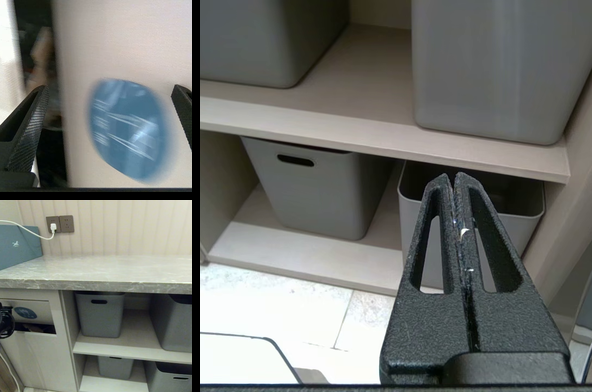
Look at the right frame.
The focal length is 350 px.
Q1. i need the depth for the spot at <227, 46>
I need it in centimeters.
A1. Around 58.7 cm.

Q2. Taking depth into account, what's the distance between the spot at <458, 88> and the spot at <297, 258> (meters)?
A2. Around 0.589 m.

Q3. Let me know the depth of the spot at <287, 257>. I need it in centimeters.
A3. Around 87.6 cm.

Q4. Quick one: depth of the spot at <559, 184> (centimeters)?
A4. Around 53.5 cm.

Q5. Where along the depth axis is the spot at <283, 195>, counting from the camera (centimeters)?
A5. Around 82.4 cm.

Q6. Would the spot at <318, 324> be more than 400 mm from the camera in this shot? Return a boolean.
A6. True

